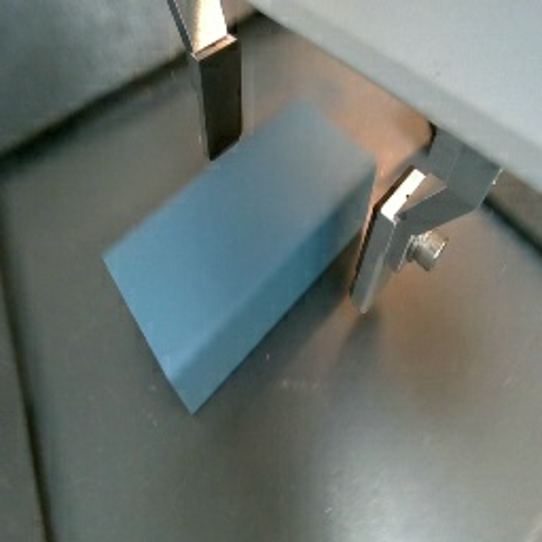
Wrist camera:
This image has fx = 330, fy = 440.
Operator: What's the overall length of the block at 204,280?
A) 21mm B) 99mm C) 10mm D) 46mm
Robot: B
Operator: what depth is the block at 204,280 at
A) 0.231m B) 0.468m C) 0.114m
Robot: C
